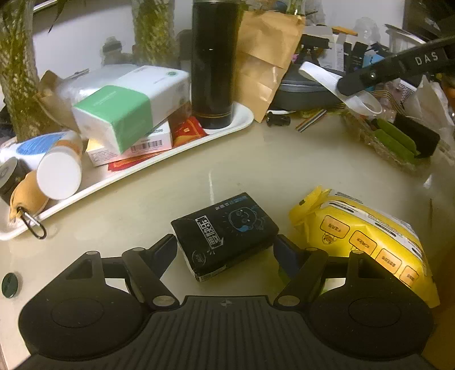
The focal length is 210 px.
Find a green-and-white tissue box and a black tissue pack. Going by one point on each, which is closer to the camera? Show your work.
Green-and-white tissue box: at (128, 105), depth ≈ 18.3 cm
Black tissue pack: at (225, 232), depth ≈ 14.2 cm
Depths: 14.2 < 18.3
Closer: black tissue pack
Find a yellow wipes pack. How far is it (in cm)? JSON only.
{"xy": [367, 236], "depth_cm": 11.5}
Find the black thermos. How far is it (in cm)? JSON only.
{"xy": [212, 63], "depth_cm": 23.6}
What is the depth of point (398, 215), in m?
0.20
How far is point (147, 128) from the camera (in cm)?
21.7
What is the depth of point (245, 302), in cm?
5.6
